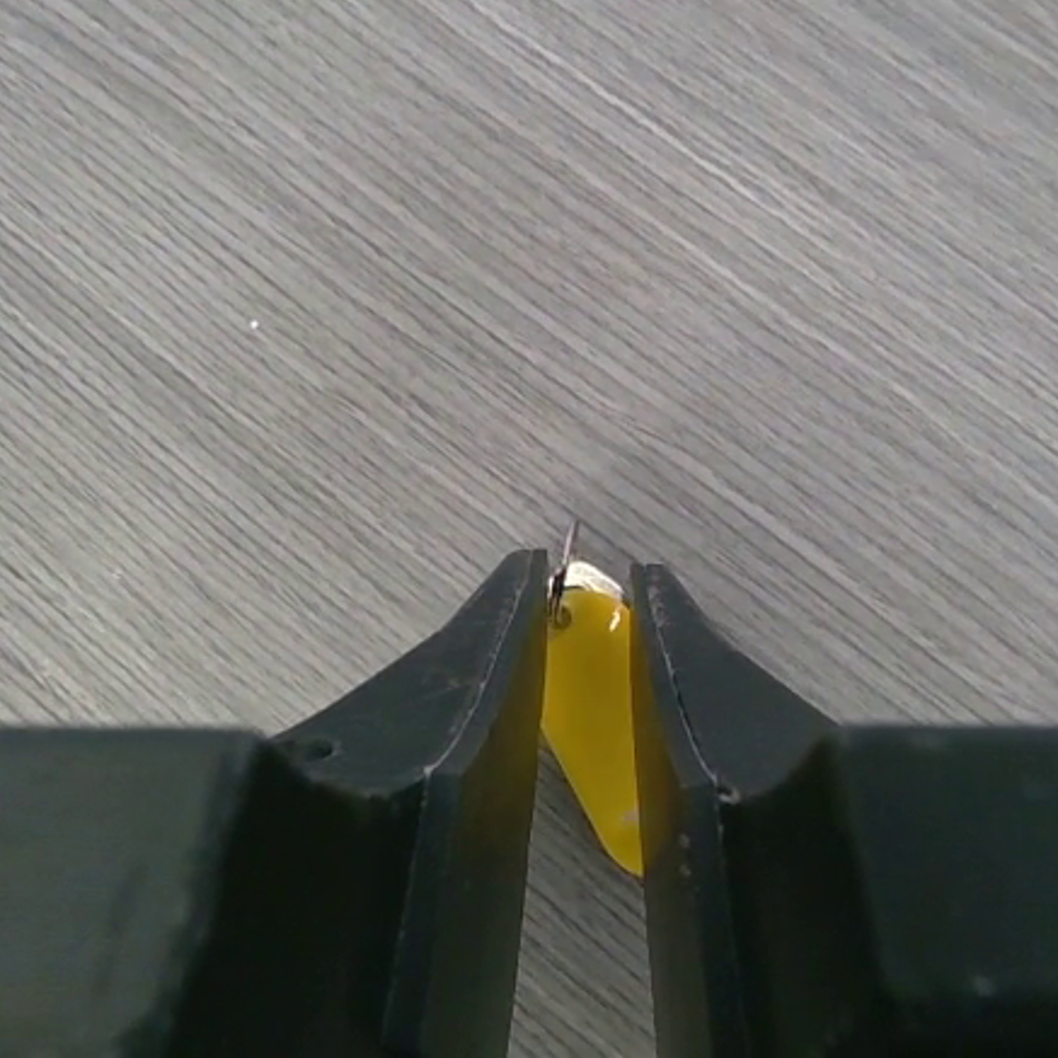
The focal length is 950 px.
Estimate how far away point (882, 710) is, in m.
0.16
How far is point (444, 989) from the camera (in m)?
0.07
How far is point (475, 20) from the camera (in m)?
0.19
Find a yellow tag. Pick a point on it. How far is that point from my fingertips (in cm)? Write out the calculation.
Where the fingertips would meet: pixel (581, 590), depth: about 14.9 cm
Yellow tag: pixel (591, 708), depth: about 14.4 cm
Forward = object depth - fingertip depth = 14.4 - 14.9 = -0.5 cm
Right of the fingertips: about 0.2 cm
Down from the fingertips: about 1.7 cm
Distance = sqrt(forward^2 + right^2 + down^2) = sqrt((-0.5)^2 + 0.2^2 + 1.7^2) = 1.8 cm
